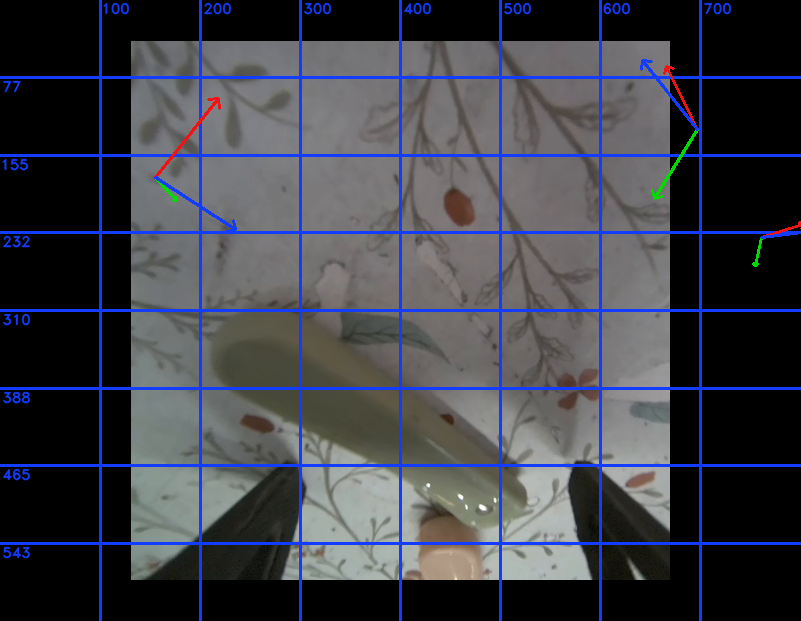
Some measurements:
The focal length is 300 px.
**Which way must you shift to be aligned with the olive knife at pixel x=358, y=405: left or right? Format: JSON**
{"estimate": "left"}

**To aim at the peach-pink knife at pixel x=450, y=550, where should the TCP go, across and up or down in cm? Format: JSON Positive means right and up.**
{"right_cm": 0.3, "up_cm": -2.6}

